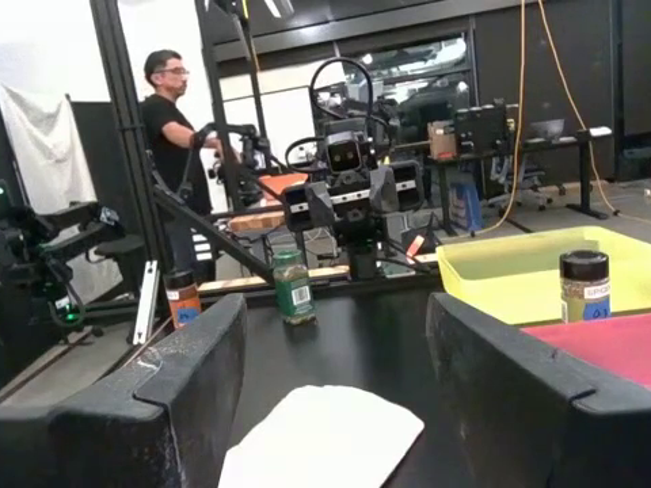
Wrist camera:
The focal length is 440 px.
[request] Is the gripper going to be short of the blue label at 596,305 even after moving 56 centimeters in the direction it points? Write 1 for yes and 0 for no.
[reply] 0
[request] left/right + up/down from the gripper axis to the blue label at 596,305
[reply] It's 28.5 centimeters right and 16.4 centimeters down.
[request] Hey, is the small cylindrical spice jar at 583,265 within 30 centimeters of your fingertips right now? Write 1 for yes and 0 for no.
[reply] 0
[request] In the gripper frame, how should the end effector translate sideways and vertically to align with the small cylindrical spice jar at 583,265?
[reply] Shift 27.1 centimeters right and 12.4 centimeters down.
